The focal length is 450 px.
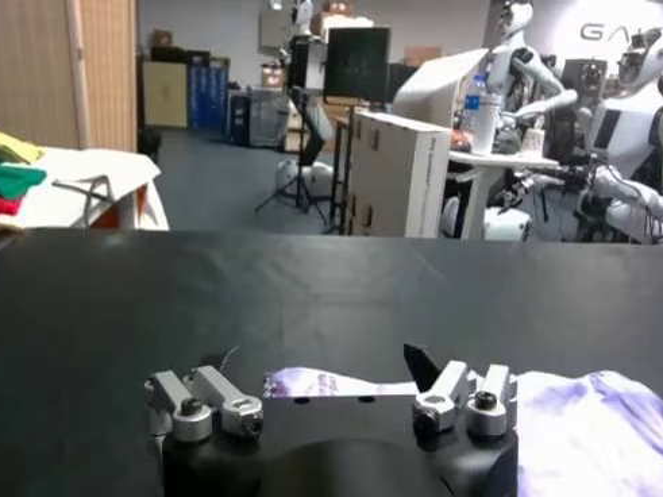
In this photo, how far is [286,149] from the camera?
19.783 ft

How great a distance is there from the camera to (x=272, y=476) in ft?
0.450

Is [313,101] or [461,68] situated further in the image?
[313,101]

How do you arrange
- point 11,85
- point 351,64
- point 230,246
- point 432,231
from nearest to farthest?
point 230,246 < point 432,231 < point 11,85 < point 351,64

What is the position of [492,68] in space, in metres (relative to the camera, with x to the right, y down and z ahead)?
(0.930, -1.047, 2.620)

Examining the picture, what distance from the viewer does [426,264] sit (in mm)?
565

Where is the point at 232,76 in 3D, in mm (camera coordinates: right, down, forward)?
(-1519, -2638, 6717)

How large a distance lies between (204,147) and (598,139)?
4924mm

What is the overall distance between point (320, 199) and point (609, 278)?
129.70 inches

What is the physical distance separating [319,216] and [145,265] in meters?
2.975

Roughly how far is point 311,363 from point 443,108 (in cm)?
233.0

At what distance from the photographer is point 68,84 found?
1792 millimetres

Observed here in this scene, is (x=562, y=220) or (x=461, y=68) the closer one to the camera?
(x=461, y=68)

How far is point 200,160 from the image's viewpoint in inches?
200.84

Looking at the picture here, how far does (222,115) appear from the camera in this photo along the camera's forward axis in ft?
23.049

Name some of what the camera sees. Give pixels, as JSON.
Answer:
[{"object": "T-shirt", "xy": [320, 385]}]

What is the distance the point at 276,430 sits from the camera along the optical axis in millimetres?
157

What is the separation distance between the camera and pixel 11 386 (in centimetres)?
29.3
